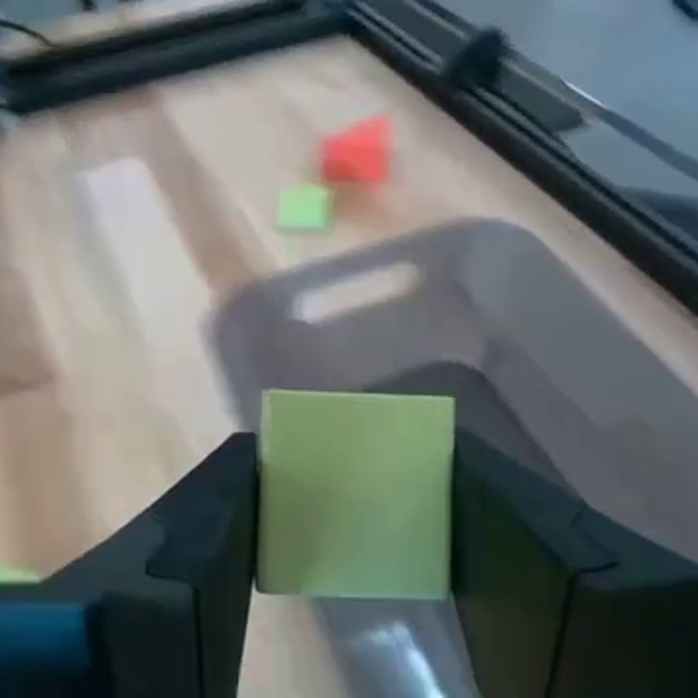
claw tip to the light green block seen at (357, 491) distance: 16 mm
